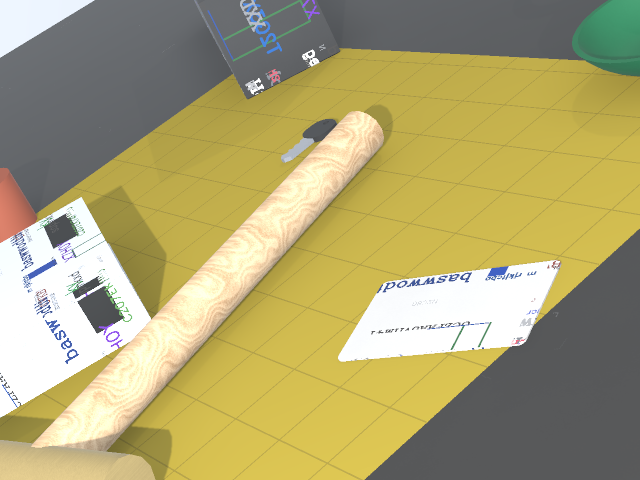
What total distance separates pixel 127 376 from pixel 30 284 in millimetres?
126

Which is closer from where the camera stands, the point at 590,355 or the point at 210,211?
the point at 590,355

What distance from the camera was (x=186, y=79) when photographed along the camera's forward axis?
980 millimetres

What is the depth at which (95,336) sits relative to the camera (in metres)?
0.661

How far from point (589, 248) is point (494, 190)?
87mm

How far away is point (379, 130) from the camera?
717 mm

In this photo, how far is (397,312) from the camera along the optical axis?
58.0 centimetres

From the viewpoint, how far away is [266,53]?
878 millimetres

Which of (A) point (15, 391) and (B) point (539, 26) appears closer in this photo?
(A) point (15, 391)

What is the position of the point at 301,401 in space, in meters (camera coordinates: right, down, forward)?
(-0.007, 0.065, 0.555)

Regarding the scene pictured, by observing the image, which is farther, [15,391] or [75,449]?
[15,391]

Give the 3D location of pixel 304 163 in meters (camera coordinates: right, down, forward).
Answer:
(-0.008, -0.038, 0.692)

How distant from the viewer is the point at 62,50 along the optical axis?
1204 mm

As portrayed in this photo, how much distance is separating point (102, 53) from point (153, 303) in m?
0.493

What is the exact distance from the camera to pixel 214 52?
39.61 inches

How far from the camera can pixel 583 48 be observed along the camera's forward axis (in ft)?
2.225

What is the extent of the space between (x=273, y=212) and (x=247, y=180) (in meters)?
0.114

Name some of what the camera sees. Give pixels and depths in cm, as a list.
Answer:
- key [310,137]: 77.8 cm
